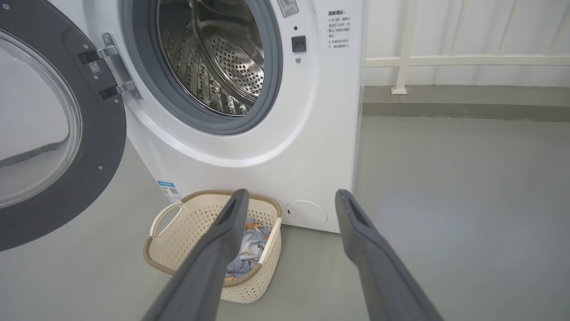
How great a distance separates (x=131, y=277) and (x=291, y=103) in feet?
1.953

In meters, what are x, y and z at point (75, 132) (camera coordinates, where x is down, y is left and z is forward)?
(-0.050, 0.387, 0.396)

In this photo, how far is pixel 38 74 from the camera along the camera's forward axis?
0.335 metres

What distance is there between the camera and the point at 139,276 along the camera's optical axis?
1.820ft

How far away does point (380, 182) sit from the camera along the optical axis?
705 mm

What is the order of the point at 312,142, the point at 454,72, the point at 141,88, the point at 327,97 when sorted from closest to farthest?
the point at 327,97, the point at 312,142, the point at 141,88, the point at 454,72

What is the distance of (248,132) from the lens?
1.525 ft

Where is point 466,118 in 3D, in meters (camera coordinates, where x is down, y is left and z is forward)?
(-0.179, -0.803, 0.948)

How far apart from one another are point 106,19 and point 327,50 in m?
0.416

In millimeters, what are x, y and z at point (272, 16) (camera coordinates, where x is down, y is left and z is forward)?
(-208, 17, 320)

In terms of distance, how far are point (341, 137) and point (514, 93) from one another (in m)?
1.107

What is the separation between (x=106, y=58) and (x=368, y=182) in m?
0.737

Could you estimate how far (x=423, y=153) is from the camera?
2.615 ft

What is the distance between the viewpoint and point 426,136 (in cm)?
88.2

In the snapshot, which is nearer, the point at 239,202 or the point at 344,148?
the point at 239,202

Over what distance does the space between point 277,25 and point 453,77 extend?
1.118 metres

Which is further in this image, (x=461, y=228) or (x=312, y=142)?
(x=461, y=228)

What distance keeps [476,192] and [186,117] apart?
0.803 meters

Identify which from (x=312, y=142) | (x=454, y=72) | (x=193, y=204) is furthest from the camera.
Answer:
(x=454, y=72)

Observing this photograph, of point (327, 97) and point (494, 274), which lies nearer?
point (327, 97)

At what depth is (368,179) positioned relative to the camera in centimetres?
71.8

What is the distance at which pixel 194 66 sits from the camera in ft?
1.819

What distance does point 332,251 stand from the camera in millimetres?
536
